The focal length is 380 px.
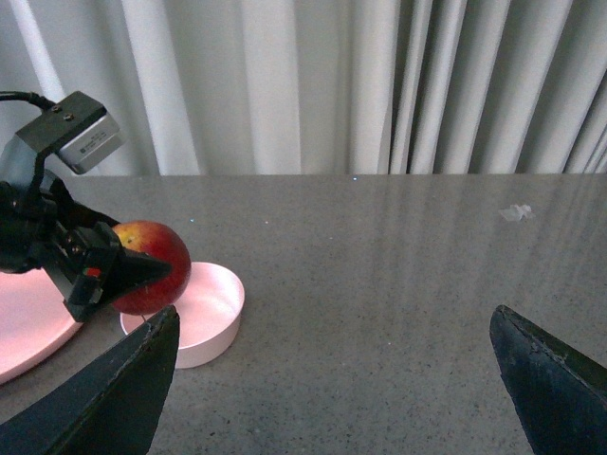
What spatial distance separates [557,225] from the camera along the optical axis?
57.7cm

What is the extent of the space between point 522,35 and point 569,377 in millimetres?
670

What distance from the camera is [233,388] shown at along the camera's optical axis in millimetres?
343

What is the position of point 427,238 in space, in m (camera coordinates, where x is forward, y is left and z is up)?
(0.549, -0.179, -0.009)

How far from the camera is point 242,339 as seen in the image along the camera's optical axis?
15.37 inches

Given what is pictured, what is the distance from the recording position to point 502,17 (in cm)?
54.6

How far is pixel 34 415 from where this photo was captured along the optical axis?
6.3 centimetres

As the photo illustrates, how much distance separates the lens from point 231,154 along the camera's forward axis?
29.17 inches

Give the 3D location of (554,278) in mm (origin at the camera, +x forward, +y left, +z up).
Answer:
(472, -316, -58)

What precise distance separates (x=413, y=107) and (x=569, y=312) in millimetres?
389

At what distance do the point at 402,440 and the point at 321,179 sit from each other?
49.9 cm

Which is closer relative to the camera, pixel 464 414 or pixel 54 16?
pixel 464 414

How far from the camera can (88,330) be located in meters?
0.402

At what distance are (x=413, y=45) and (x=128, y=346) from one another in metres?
0.621

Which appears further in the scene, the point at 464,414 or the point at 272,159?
the point at 272,159

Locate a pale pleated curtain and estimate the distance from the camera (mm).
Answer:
(379, 85), 612 mm

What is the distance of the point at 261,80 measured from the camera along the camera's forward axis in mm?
631

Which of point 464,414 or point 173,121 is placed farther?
point 173,121
